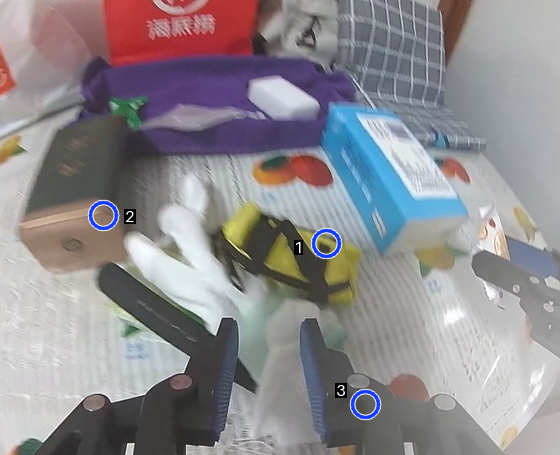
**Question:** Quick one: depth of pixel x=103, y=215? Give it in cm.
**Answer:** 15.9

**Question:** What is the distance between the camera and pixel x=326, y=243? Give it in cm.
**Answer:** 20.1

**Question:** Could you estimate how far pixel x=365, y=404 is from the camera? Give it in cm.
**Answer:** 6.4

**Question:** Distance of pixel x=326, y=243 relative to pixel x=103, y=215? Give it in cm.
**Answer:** 15.1

